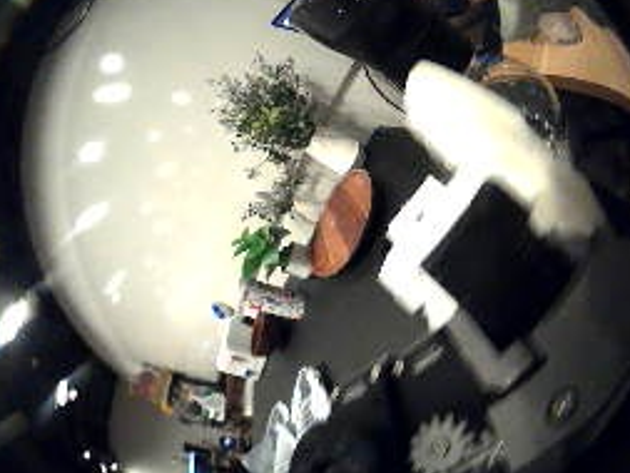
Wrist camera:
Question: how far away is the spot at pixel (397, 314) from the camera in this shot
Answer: The camera is 22.9 centimeters from the spot at pixel (397, 314).

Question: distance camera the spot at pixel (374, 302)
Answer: Around 27.9 centimeters.

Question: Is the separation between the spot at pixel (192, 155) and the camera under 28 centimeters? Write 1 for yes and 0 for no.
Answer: 0

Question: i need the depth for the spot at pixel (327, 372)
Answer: 31.8 centimeters from the camera.

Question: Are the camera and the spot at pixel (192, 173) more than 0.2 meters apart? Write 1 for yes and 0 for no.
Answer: 1

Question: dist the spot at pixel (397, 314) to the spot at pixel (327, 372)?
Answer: ~19.9 centimeters

